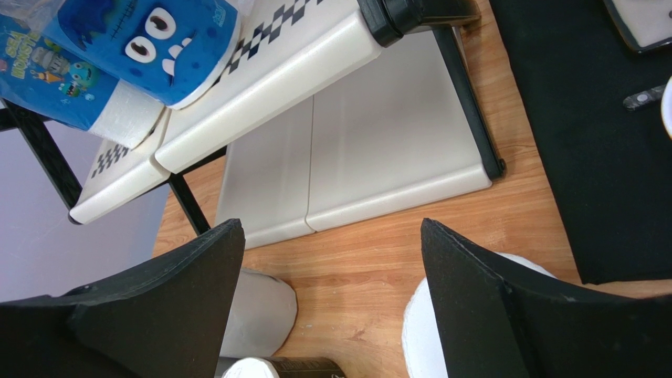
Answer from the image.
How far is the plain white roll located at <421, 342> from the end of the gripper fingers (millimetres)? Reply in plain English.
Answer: Straight-line range from the fingertips to the plain white roll located at <421, 342>: 129 mm.
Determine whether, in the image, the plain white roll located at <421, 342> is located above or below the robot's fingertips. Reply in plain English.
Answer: The plain white roll located at <421, 342> appears below the robot's fingertips in the image.
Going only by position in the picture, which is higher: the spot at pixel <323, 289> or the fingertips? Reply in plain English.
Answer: In the picture, the fingertips appear higher than the spot at pixel <323, 289>.
